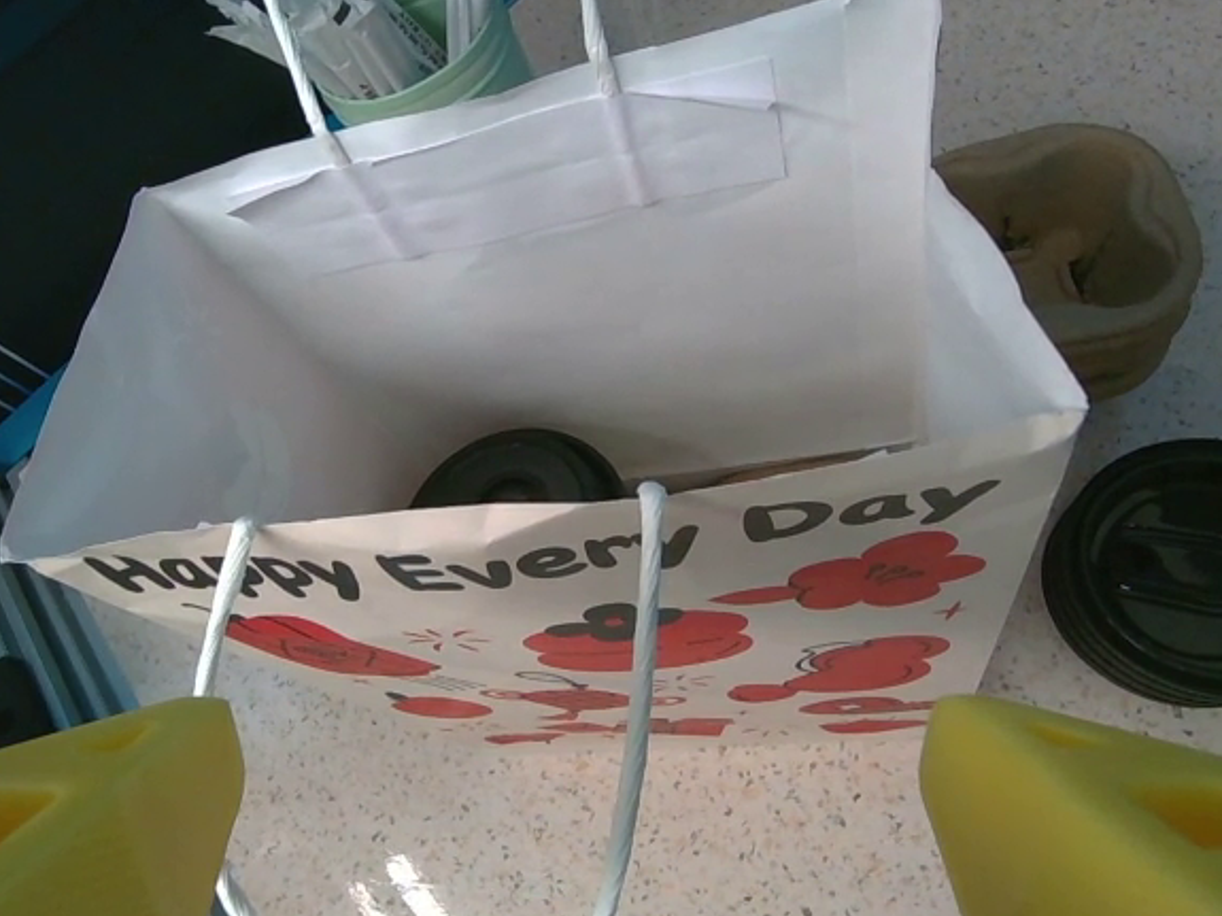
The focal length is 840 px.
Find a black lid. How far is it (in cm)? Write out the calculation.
Pixel: (1142, 574)
Edge pixels: (1142, 451), (1142, 693)
Size in the image = 693 − 451 = 242 px
Physical size ≈ 8.8 cm
Distance from the camera = focal length × physical size / size in the image = 840 × 8.8 / 242 = 30.5 cm
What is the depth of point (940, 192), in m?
0.152
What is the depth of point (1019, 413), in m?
0.132
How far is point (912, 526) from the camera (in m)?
0.152
